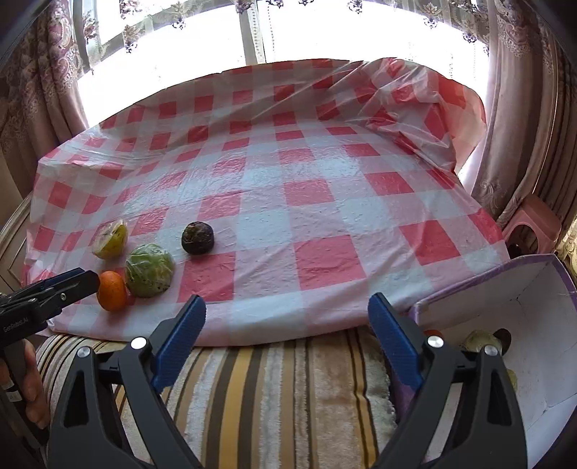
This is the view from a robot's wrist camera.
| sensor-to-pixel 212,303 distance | 17.7 centimeters |
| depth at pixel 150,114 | 49.1 centimeters |
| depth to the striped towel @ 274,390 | 12.2 centimeters |
